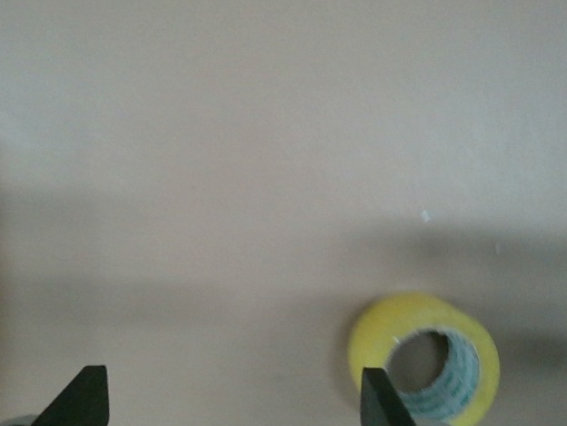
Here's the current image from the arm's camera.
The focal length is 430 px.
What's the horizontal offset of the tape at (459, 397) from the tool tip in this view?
Something like 0.159 metres right.
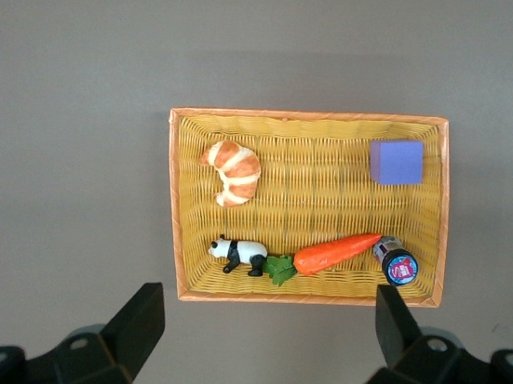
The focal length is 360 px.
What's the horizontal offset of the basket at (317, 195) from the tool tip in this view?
Something like 0.050 metres right.
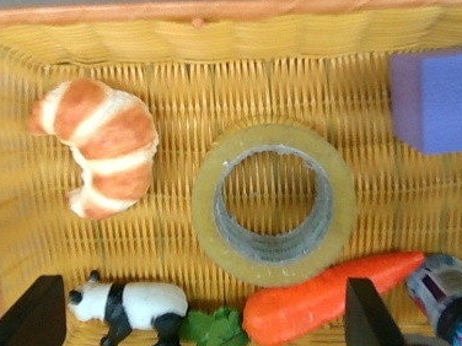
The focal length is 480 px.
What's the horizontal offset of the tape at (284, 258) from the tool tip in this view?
Something like 0.045 metres right.
